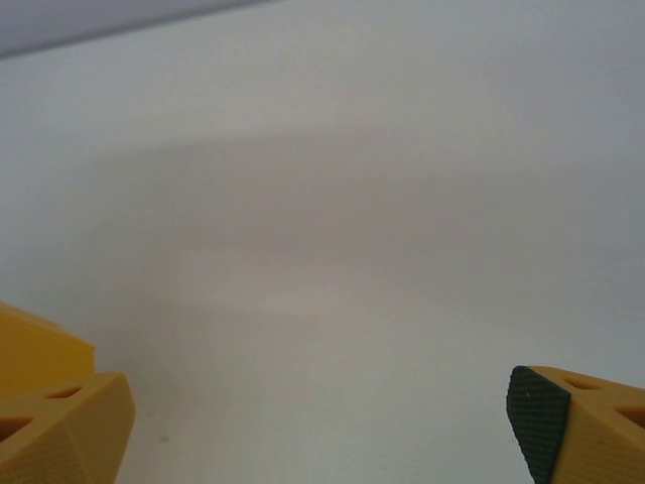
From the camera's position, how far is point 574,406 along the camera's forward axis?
72 mm

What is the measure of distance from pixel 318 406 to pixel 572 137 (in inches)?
9.68

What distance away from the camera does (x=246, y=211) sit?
0.32 metres

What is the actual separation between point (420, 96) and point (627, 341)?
219mm

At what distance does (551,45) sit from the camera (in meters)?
0.30

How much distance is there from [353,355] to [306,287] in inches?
2.26

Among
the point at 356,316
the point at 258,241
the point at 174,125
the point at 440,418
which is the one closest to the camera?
the point at 440,418

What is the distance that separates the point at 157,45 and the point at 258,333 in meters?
0.38

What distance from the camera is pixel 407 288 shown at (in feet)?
0.84

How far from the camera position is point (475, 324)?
0.24 metres

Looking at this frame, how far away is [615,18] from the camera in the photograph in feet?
0.97

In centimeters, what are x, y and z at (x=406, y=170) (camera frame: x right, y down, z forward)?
(6.1, -5.2, 29.3)

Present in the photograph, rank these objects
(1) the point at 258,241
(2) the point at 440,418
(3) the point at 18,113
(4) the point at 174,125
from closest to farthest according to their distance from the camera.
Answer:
(2) the point at 440,418
(1) the point at 258,241
(4) the point at 174,125
(3) the point at 18,113

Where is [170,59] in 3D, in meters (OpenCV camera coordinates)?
(-0.172, -0.203, 0.437)

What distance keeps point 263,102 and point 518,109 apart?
21.7cm

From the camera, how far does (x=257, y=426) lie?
248 millimetres

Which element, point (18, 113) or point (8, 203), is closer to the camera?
point (8, 203)

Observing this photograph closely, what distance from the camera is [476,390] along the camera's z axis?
8.72 inches

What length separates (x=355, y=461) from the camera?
0.22 m

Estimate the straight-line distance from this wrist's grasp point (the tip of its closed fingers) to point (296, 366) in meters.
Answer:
0.17

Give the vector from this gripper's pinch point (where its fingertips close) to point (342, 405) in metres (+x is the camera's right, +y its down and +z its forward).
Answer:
(0.010, 0.065, 0.146)

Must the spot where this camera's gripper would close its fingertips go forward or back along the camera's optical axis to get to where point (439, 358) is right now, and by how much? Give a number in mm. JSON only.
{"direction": "forward", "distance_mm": 140}

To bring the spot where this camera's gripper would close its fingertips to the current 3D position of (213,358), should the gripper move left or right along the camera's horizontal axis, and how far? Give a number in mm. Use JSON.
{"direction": "left", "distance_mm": 79}

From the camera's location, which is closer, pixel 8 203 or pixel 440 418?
pixel 440 418

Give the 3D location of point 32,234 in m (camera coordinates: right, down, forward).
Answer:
(-0.289, -0.007, 0.385)

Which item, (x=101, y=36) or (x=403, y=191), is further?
(x=101, y=36)

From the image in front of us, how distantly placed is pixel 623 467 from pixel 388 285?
20.0cm
